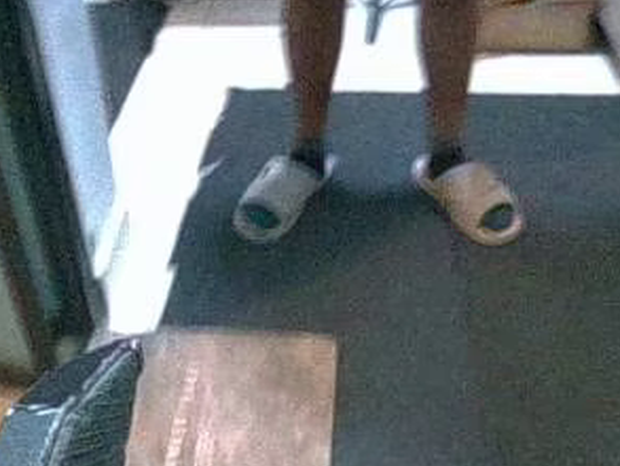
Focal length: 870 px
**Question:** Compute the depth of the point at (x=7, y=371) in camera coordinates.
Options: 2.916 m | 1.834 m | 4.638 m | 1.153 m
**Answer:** 1.153 m

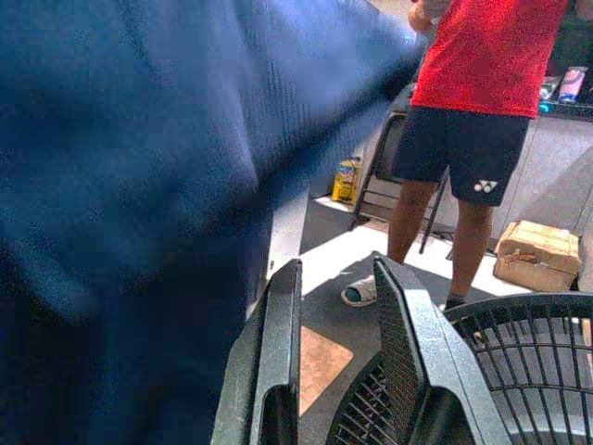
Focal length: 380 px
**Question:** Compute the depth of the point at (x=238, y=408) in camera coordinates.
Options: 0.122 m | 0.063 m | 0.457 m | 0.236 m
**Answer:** 0.063 m

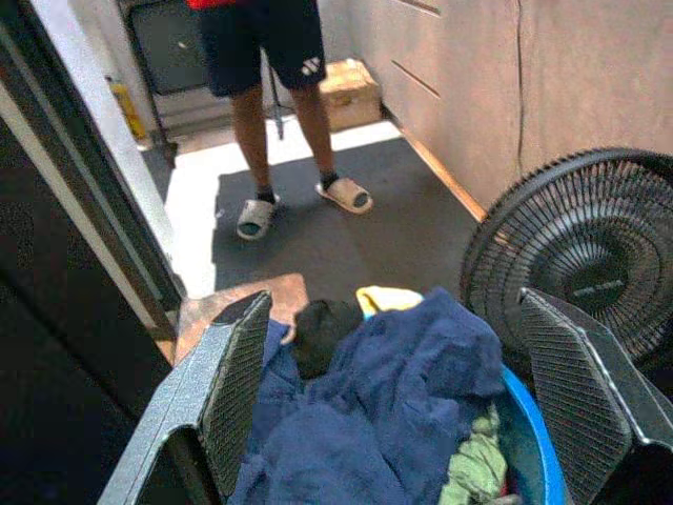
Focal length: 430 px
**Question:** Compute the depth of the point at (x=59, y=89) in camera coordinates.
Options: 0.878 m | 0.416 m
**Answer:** 0.878 m

